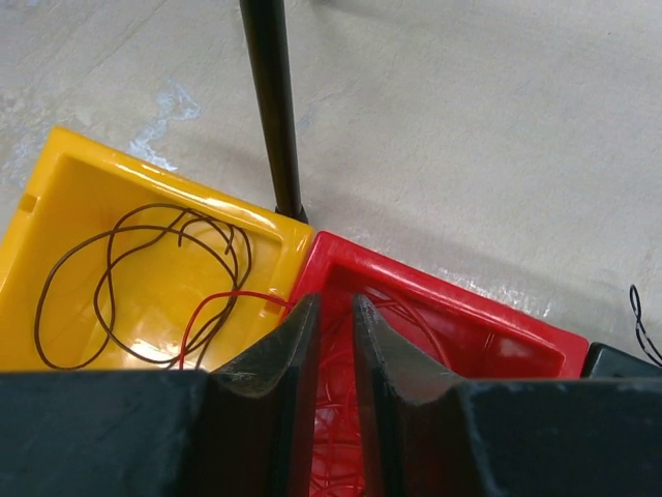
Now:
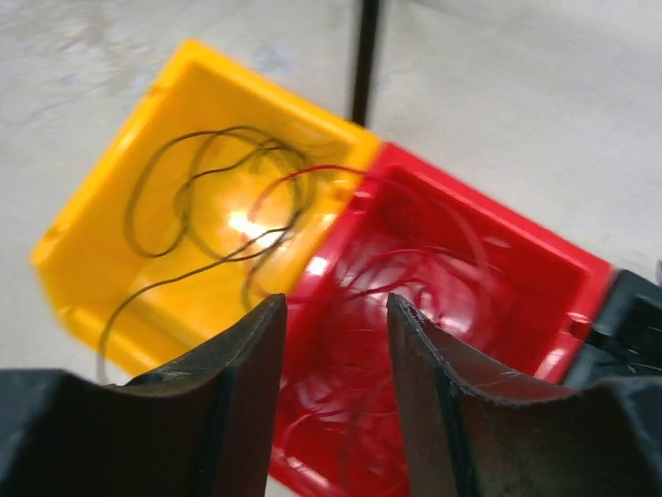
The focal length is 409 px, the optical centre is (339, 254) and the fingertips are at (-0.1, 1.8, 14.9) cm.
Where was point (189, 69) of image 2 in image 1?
[64, 166]
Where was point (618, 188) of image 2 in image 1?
[581, 203]
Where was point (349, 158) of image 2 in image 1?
[276, 258]
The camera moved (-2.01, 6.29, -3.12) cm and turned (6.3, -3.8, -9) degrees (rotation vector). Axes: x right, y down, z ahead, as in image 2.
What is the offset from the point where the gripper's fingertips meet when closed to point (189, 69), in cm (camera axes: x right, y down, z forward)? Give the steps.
In image 1: (64, 166)
Lens distortion: small
Without the rotation = (64, 166) rotated by (-6.3, 3.8, 9) degrees = (120, 177)
Shift in y = 177 - 69 = 108 px
Pixels from centre = 177 - 254 = -77 px
Depth = (focal length · move down - pixels from centre · move ahead) / shift = (409 · 6.29 - (-77) · (-3.12)) / 108 = (2572.61 - 240.24) / 108 = 2332.37 / 108 = 21.6 cm
Right of the camera ≈ -8.0 cm
Down from the camera ≈ -9.9 cm
From the fingertips = (right, down, depth) - fingertips = (-8.0, -9.9, 21.6) - (-0.1, 1.8, 14.9) = (-7.9, -11.7, 6.7) cm
Would closing now pinch that exact spot? no
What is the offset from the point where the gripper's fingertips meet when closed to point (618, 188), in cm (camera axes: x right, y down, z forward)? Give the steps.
In image 1: (581, 203)
Lens distortion: small
Without the rotation = (581, 203) rotated by (-6.3, 3.8, 9) degrees = (620, 289)
Shift in y = 289 - 188 = 101 px
Pixels from centre = 289 - 254 = 35 px
Depth = (focal length · move down - pixels from centre · move ahead) / shift = (409 · 6.29 - 35 · (-3.12)) / 101 = (2572.61 - (-109.2)) / 101 = 2681.81 / 101 = 26.6 cm
Right of the camera ≈ 18.5 cm
Down from the camera ≈ -4.3 cm
From the fingertips = (right, down, depth) - fingertips = (18.5, -4.3, 26.6) - (-0.1, 1.8, 14.9) = (18.6, -6.1, 11.7) cm
Would closing now pinch that exact spot? no
